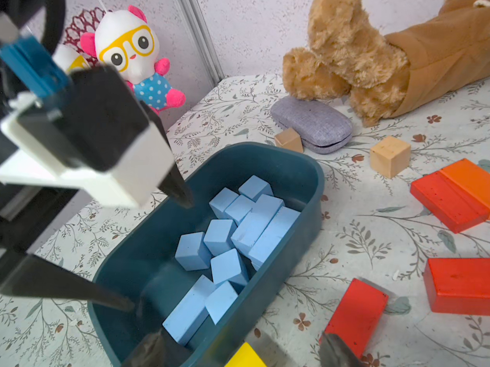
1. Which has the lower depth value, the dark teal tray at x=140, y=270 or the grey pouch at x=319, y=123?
the dark teal tray
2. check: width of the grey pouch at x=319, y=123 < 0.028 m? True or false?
false
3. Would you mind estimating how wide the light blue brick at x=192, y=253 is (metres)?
about 0.037 m
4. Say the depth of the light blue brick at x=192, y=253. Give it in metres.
about 0.291 m
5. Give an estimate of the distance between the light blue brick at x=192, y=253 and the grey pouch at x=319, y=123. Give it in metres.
about 0.230 m
